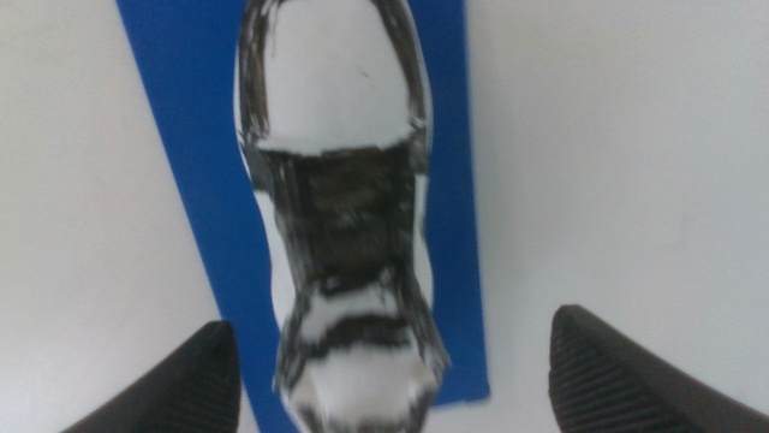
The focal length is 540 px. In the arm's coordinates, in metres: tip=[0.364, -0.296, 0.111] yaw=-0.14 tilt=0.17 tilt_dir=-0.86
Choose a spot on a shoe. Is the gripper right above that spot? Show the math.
Shoe: at (343, 217)
Going straight down, the gripper lands at: (399, 320)
Offset right in the picture ≈ -0.011 m
Offset up in the picture ≈ 0.023 m
Picture right, in the arm's axes = (cos(yaw), sin(yaw)) = (cos(-0.14), sin(-0.14)) = (0.990, -0.140)
Picture up, in the arm's axes = (-sin(yaw), cos(yaw)) = (0.140, 0.990)
Move = offset right · picture right + offset up · picture up = -0.011 · (0.990, -0.140) + 0.023 · (0.140, 0.990) = (-0.008, 0.024) m
Goal = tip + move = (0.364, -0.296) + (-0.008, 0.024) = (0.356, -0.272) m
Length of the move = √((-0.008)² + 0.024²) = 0.025 m
Lined up (within 0.02 m)? 0.025 ≥ 0.02, so no
